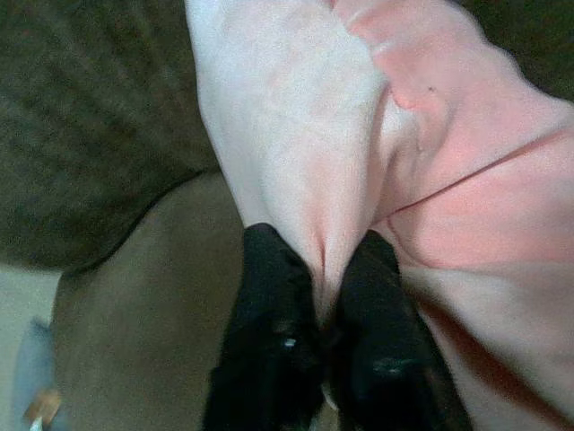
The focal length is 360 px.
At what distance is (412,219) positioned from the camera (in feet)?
0.331

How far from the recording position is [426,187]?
0.102 m

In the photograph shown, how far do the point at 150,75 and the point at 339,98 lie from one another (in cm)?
37.3

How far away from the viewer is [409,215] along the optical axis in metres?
0.101

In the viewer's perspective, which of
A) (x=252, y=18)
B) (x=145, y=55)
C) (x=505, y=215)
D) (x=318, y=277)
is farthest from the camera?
(x=145, y=55)

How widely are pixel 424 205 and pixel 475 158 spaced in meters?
0.021

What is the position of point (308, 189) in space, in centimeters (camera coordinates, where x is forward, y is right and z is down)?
(7.9, 0.5, -0.5)

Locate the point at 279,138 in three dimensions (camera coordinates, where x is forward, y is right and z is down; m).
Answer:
(0.095, -0.002, -0.019)

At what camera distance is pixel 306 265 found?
0.070m

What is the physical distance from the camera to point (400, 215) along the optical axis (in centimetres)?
10.2

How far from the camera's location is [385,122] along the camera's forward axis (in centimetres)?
9.5

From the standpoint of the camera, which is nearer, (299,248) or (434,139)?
(299,248)

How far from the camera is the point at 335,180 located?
3.13 inches

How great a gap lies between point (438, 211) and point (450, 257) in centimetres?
1.3

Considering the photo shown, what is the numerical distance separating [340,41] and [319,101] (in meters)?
0.028

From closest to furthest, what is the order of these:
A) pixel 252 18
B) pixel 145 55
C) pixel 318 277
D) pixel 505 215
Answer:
pixel 318 277
pixel 505 215
pixel 252 18
pixel 145 55

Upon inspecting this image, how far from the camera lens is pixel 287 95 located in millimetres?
106

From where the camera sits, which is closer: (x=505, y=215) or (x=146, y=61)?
(x=505, y=215)

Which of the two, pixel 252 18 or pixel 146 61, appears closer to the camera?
pixel 252 18

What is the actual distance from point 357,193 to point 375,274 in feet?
0.064

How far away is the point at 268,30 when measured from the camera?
124 mm

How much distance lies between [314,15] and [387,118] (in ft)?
0.160

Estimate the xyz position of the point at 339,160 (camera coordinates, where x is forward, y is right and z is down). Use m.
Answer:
(0.082, 0.012, -0.012)
